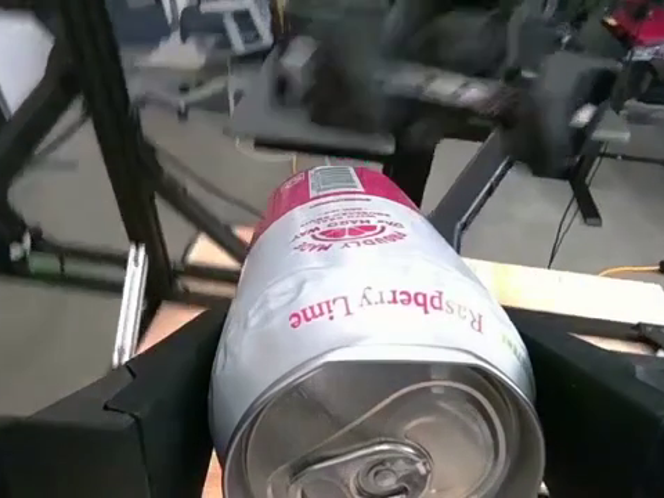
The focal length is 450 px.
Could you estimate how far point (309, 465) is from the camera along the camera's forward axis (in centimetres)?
7.4

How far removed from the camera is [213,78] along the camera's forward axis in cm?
309.5

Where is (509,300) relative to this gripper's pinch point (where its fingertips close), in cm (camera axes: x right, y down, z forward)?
(26.1, 6.1, 57.4)

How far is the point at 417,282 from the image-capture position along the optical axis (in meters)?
0.079

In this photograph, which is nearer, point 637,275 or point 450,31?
point 450,31

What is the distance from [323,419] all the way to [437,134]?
0.225 meters

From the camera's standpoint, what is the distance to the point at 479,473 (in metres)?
0.079

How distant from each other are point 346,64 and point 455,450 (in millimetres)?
187

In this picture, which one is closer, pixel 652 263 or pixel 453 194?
pixel 453 194

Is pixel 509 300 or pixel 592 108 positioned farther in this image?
pixel 509 300

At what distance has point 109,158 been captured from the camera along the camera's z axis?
48.6cm

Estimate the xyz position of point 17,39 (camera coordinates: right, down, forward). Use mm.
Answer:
(-1662, -1106, 2329)

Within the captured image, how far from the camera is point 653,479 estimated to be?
0.203ft

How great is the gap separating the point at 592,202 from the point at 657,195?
45.0 centimetres

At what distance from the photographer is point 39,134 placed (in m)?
0.552

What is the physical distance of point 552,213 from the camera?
228.0 cm

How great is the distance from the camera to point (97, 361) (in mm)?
1533

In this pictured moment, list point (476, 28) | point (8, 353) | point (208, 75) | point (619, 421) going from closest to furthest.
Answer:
point (619, 421), point (476, 28), point (8, 353), point (208, 75)

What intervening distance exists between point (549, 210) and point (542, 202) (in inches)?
3.08

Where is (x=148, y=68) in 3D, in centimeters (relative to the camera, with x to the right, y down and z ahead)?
(-132.3, -130.2, 320.4)

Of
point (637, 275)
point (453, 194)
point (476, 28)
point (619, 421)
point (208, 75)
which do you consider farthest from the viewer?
point (208, 75)

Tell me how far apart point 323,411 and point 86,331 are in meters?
1.811

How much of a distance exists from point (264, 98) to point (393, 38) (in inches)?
33.84

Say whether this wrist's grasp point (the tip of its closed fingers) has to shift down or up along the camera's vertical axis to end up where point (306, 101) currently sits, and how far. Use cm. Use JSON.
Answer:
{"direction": "up", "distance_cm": 9.7}

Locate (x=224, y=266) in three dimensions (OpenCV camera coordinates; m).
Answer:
(-0.165, 0.027, 0.689)

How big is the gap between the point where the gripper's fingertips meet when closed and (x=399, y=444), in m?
0.038

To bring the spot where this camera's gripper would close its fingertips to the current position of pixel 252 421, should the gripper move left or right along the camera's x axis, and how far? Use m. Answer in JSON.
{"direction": "left", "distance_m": 0.023}
